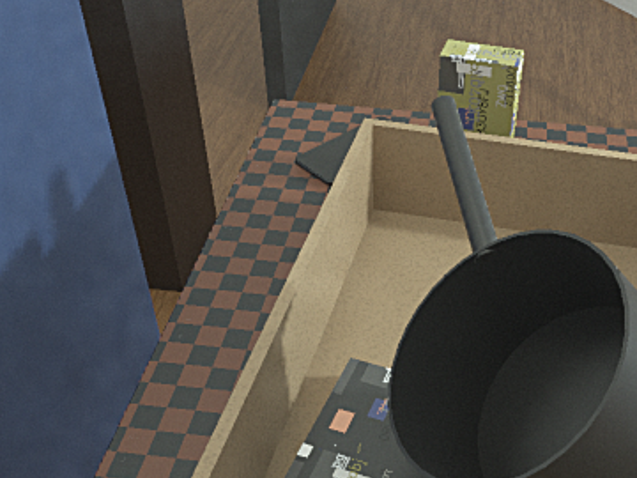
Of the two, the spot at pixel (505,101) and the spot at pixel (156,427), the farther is the spot at pixel (505,101).
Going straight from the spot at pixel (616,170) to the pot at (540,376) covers 30.5 cm.
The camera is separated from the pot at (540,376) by 69.4 cm.
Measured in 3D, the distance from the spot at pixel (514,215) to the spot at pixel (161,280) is 148.1 cm.
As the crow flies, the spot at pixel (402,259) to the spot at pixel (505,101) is 21.0 cm.
